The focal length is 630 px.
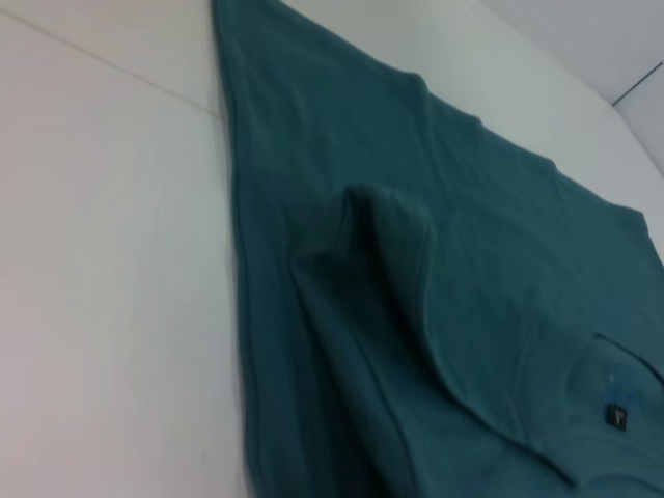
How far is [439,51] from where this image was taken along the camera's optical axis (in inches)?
25.19

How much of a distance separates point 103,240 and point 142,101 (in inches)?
3.54

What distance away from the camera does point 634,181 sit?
841 mm

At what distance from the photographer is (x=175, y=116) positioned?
297mm

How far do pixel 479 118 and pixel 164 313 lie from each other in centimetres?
43.6

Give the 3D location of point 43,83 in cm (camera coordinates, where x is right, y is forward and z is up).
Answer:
(-11.3, 25.5, 6.8)

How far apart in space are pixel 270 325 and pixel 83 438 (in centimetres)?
8.7

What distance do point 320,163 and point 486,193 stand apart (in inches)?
7.09

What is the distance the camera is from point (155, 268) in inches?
9.13

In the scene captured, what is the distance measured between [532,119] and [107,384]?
0.621m

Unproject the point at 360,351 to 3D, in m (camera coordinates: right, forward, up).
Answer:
(0.015, 0.269, -0.042)

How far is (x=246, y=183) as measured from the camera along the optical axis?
0.298 m

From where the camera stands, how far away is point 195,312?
231mm

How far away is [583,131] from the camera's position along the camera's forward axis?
2.724ft

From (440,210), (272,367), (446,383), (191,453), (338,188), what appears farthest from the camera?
(440,210)

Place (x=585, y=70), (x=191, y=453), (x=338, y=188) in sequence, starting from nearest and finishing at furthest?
(x=191, y=453), (x=338, y=188), (x=585, y=70)

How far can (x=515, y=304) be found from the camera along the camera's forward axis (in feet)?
1.300

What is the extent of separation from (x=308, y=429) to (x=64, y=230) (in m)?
0.110

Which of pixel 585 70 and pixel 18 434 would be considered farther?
pixel 585 70

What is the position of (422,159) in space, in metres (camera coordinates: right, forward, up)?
(0.069, 0.449, 0.067)

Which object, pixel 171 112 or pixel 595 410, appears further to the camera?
pixel 595 410

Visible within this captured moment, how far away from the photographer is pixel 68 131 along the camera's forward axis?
24.8 centimetres

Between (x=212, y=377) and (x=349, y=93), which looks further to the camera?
(x=349, y=93)
